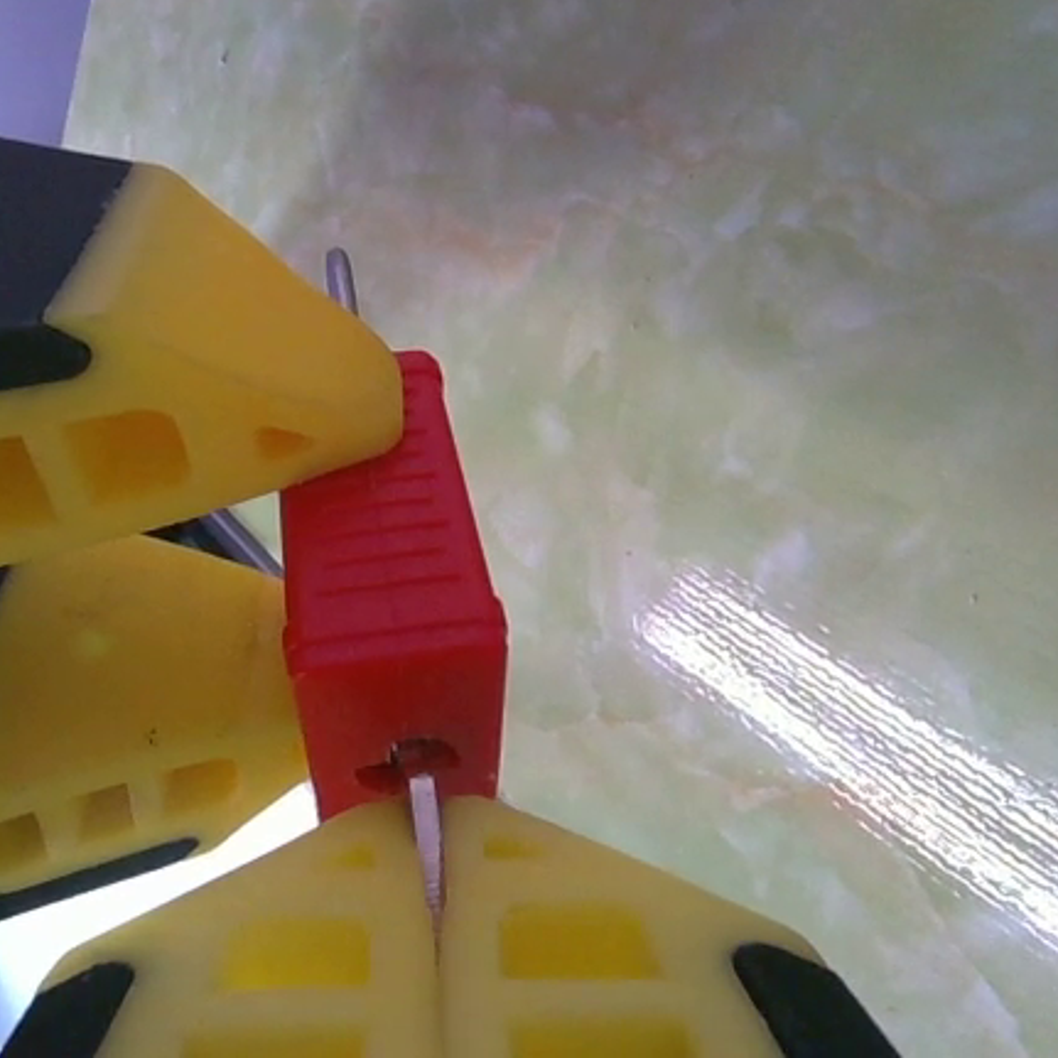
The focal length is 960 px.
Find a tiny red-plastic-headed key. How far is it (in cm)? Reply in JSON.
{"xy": [396, 634], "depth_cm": 8.4}
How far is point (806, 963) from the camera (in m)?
0.062
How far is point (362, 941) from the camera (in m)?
0.069
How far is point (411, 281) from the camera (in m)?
0.334
